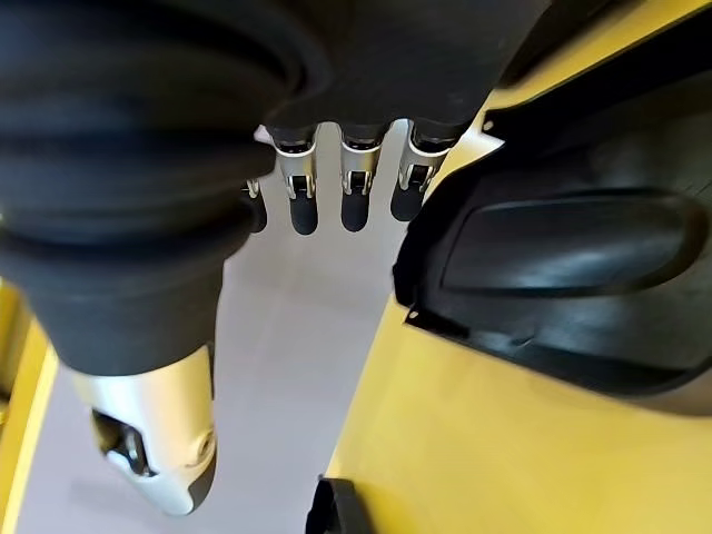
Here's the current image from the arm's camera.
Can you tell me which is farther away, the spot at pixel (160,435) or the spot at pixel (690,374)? Checking the spot at pixel (160,435) against the spot at pixel (690,374), the farther from the camera turns out to be the spot at pixel (690,374).
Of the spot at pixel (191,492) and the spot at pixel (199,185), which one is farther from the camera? Of the pair the spot at pixel (199,185) and the spot at pixel (191,492), the one farther out is the spot at pixel (191,492).
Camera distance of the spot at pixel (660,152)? The spot at pixel (660,152) has a depth from the camera of 7.9 inches.
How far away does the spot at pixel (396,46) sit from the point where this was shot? The photo places the spot at pixel (396,46) at a depth of 2.6 inches.
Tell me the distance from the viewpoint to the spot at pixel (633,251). From the look of it, the spot at pixel (633,251) is 7.6 inches from the camera.
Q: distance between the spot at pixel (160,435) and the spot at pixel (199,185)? The actual distance between the spot at pixel (160,435) and the spot at pixel (199,185) is close to 2.0 inches.
